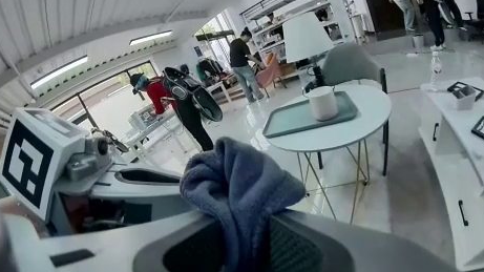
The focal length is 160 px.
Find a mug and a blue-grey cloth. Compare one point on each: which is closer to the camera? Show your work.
Mug: pixel (323, 101), depth ≈ 45.4 cm
Blue-grey cloth: pixel (236, 199), depth ≈ 9.3 cm
Comparison: 9.3 < 45.4
Answer: blue-grey cloth
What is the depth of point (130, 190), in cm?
10.8
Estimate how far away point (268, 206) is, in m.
0.09
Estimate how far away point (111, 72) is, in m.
3.75
